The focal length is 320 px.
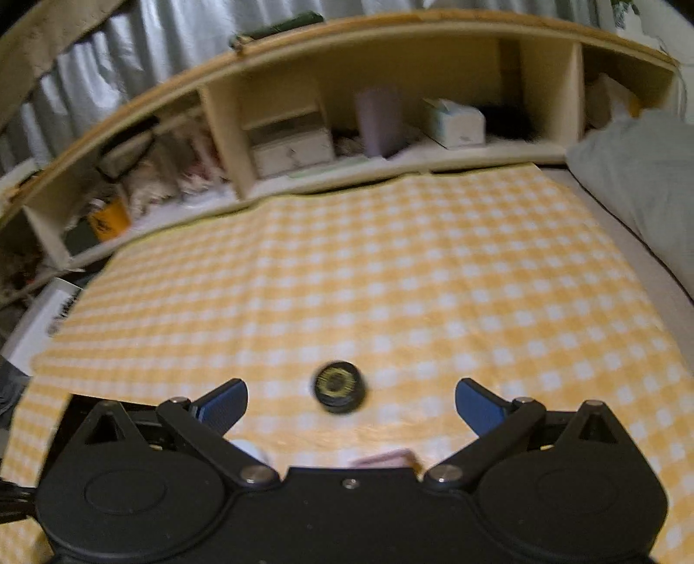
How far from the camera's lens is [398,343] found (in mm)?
324

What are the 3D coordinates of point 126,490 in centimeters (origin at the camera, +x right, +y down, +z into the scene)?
(-4.3, 3.5, 4.1)

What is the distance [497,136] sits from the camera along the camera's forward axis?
59.8cm

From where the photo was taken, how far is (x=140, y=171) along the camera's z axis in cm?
60.0

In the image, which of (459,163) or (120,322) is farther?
(459,163)

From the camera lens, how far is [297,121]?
23.69 inches

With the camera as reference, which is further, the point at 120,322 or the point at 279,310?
the point at 120,322

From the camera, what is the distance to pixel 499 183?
1.588ft

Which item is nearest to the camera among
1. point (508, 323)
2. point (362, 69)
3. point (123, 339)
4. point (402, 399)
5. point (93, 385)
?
point (402, 399)

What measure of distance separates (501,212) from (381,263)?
20.5 centimetres

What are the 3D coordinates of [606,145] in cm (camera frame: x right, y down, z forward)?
(43.7, -26.9, 38.2)

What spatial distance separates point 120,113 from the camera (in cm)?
42.1

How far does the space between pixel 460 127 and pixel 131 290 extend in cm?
69.8

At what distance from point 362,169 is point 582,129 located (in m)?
0.464

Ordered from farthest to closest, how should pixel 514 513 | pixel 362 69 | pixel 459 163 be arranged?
pixel 362 69
pixel 459 163
pixel 514 513

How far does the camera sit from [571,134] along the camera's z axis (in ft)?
1.584

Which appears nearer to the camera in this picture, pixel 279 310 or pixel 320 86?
pixel 279 310

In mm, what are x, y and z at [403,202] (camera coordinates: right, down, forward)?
(77, -155, 487)

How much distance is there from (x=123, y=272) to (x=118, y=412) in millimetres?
630

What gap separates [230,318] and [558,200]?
20.63 inches

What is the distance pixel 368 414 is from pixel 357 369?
0.044m

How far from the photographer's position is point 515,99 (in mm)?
634

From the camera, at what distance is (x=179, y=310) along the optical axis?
424 mm
